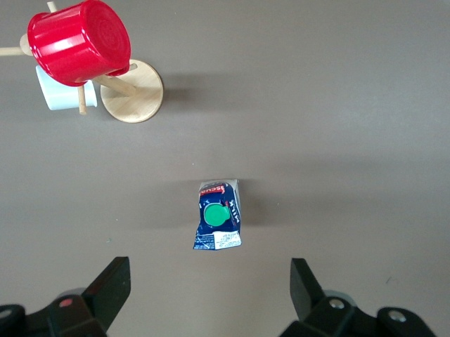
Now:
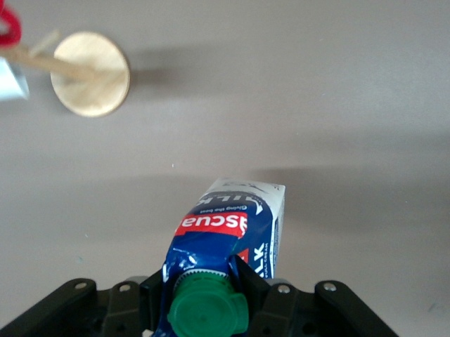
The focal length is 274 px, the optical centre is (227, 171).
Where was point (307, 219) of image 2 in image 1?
[295, 209]
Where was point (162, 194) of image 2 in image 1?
[182, 186]
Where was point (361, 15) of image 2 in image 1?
[337, 59]
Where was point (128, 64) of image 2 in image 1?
[162, 84]
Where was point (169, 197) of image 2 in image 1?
[188, 189]
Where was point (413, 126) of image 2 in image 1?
[373, 140]
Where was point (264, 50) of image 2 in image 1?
[266, 80]
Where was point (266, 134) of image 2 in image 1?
[266, 142]
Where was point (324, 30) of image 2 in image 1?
[310, 68]
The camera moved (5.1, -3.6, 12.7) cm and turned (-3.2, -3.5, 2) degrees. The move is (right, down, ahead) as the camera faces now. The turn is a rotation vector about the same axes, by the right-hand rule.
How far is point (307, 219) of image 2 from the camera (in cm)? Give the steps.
In image 1: (295, 209)
Lens distortion: small
With the camera's turn undone = (295, 209) rotated by (3.2, 3.5, -2) degrees = (314, 191)
Shift in y = 191 - 219 = -28 px
Pixels from centre = 191 - 171 = 20 px
Depth = (focal length × move down - pixels from centre × move ahead) / shift = (274 × (-3.6) - 20 × 12.7) / (-28) = (-986.4 - 254) / (-28) = -1240.4 / (-28) = 44.3 cm
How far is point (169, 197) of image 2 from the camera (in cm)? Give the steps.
In image 1: (188, 189)
Lens distortion: small
With the camera's turn undone = (188, 189) rotated by (3.2, 3.5, -2) degrees = (205, 175)
Shift in x = 205 - 169 = 36 px
Pixels from centre = 205 - 227 = -22 px
Depth = (focal length × move right - pixels from centre × move ahead) / shift = (274 × 5.1 - (-22) × 12.7) / 36 = (1397.4 - (-279.4)) / 36 = 1676.8 / 36 = 46.6 cm
